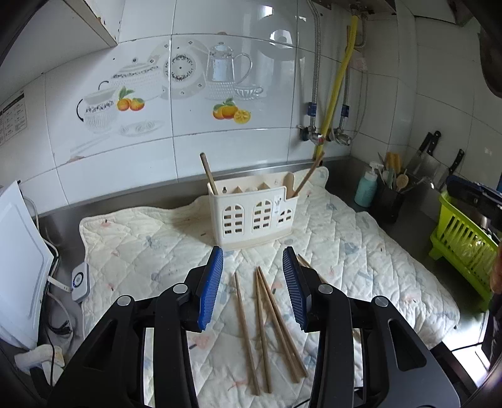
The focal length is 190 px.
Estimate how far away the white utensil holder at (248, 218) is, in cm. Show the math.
Actual span: about 15.3 cm
Opposite edges: (250, 176), (259, 244)
Apparent span = sqrt((259 - 250)^2 + (244 - 176)^2) = 69 px
Depth = focal length * actual span / apparent span = 190 * 15.3 / 69 = 42.1 cm
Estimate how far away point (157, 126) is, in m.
0.37
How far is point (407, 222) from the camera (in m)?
0.53
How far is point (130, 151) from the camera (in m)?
0.37
